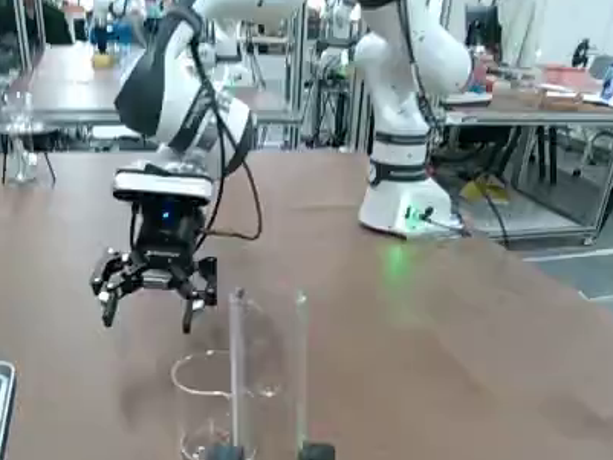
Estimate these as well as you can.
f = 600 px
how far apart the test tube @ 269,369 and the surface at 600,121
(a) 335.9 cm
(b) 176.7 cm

(a) 335.9 cm

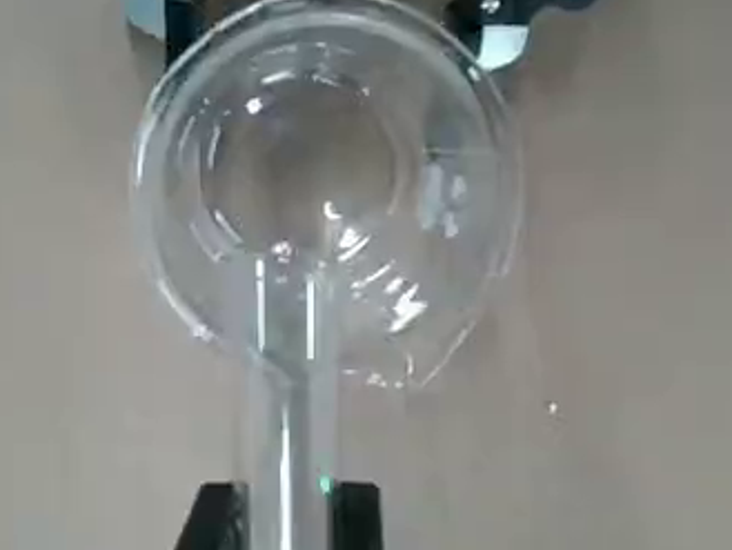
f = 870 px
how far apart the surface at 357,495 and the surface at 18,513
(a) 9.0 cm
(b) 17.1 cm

(b) 17.1 cm

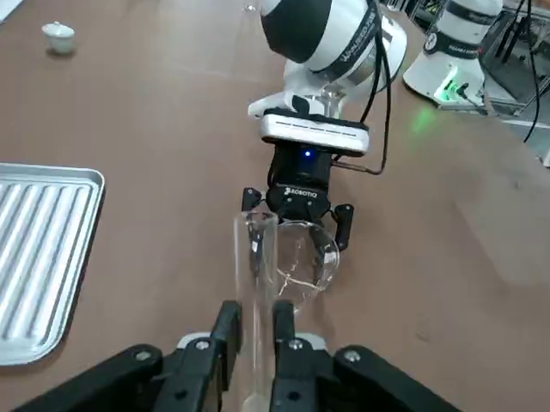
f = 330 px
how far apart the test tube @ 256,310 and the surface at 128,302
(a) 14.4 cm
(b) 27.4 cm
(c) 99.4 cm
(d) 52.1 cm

(b) 27.4 cm

